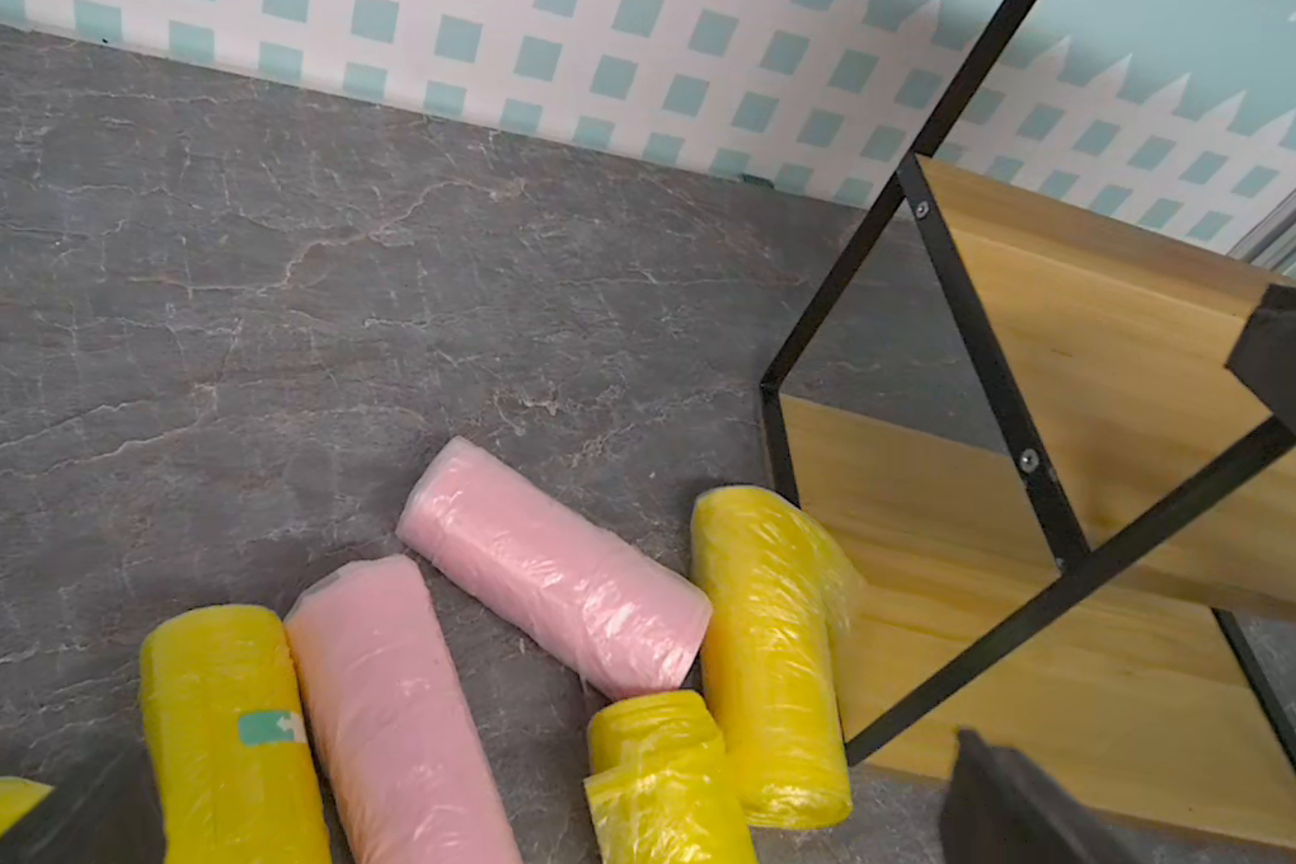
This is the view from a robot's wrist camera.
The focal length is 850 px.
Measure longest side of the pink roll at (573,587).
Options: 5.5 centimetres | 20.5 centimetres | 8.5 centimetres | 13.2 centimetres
13.2 centimetres
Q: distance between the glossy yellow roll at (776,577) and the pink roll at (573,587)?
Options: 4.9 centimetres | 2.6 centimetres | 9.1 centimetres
9.1 centimetres
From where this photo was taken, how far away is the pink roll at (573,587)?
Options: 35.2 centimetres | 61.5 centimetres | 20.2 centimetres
35.2 centimetres
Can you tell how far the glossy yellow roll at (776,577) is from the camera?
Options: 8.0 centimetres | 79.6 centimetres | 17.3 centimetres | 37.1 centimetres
37.1 centimetres
